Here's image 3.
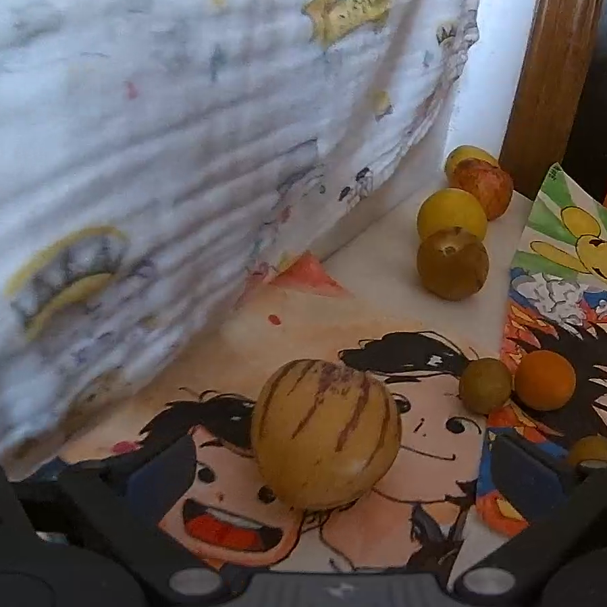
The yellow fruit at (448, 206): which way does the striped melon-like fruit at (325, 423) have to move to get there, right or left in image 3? right
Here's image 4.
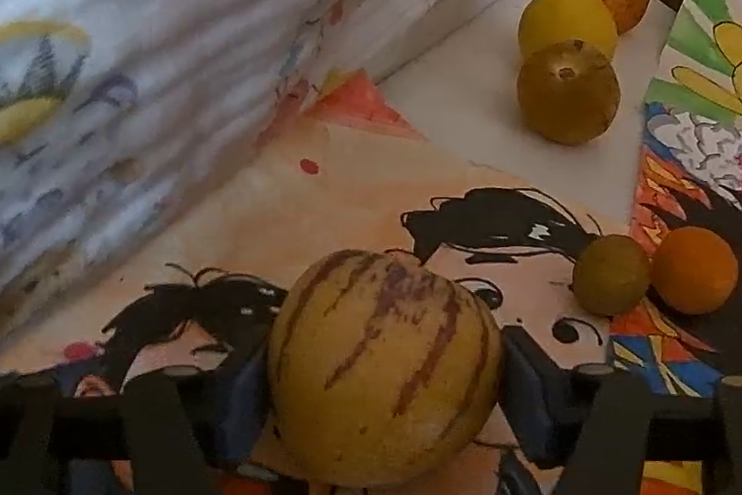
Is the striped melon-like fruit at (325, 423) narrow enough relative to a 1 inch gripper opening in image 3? no
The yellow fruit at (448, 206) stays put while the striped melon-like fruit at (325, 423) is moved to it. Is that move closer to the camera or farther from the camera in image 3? farther
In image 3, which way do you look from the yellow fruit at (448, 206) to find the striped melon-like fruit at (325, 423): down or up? down
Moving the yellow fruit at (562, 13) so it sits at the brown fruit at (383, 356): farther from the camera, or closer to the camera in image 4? closer
